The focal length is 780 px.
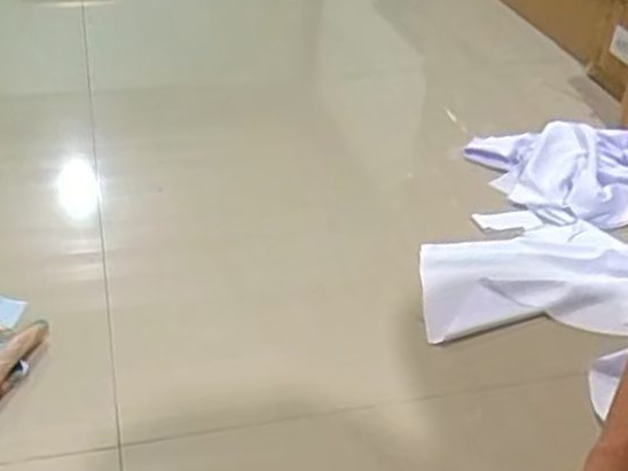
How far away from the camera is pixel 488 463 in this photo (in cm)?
61.3

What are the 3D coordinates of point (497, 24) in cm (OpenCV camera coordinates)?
(31.6, -36.4, 134.6)

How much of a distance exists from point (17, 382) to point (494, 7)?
1089 millimetres

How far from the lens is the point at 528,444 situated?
62.4 cm

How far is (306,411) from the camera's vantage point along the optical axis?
2.016ft

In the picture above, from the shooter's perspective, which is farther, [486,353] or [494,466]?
[486,353]

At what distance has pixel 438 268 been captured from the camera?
30.42 inches

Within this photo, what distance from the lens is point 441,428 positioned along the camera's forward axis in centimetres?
62.1

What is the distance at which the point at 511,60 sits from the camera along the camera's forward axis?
125.8cm

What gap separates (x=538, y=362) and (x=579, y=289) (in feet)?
0.363

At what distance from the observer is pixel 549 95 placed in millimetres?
1199

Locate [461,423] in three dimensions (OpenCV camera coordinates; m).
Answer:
(0.113, 0.145, 0.625)

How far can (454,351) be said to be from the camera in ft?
2.239

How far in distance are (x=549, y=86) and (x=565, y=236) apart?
0.421 m

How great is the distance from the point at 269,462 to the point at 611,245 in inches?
16.50

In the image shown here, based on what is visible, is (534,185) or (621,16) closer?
(534,185)

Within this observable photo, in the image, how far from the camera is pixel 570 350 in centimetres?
69.3

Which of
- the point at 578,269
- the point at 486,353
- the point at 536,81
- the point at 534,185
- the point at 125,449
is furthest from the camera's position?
the point at 536,81

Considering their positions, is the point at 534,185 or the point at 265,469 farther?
the point at 534,185

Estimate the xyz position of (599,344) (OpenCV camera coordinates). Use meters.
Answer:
(0.246, 0.093, 0.700)

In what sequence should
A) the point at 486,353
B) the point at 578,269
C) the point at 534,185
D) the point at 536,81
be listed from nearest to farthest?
the point at 486,353
the point at 578,269
the point at 534,185
the point at 536,81

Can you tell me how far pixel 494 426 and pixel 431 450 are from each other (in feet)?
0.179

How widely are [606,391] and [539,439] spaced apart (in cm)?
8.0
